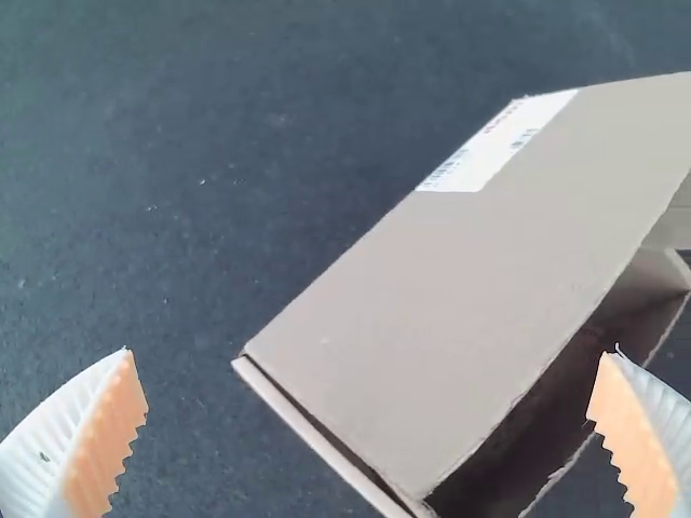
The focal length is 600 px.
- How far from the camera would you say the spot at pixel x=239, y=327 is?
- 31.0 cm
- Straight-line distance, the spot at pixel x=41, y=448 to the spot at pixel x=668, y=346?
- 35.2 cm
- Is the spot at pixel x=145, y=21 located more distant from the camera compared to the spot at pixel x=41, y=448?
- yes
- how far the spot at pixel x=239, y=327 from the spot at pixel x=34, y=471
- 22.8 cm
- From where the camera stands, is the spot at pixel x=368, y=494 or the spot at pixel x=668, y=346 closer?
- the spot at pixel x=368, y=494
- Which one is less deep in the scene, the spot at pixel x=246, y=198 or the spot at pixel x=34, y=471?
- the spot at pixel x=34, y=471
